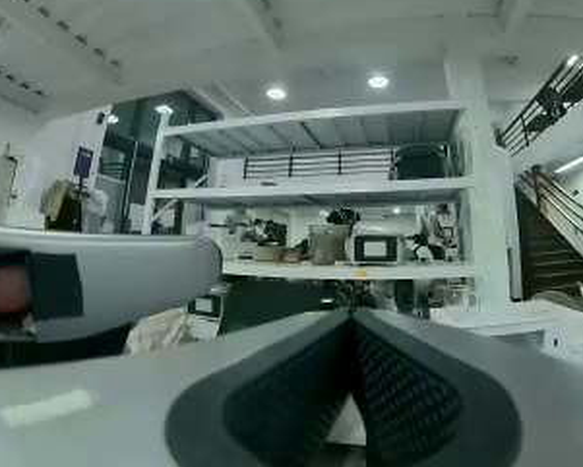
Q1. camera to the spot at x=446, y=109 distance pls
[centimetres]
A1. about 122.8 centimetres

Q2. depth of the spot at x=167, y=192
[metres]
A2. about 1.787 metres

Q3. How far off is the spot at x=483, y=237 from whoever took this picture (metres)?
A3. about 1.151 metres

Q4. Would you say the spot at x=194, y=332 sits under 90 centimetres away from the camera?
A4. nope

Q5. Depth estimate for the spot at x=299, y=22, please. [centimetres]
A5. about 194.0 centimetres

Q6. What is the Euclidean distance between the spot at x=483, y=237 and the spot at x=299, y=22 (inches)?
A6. about 80.8 inches

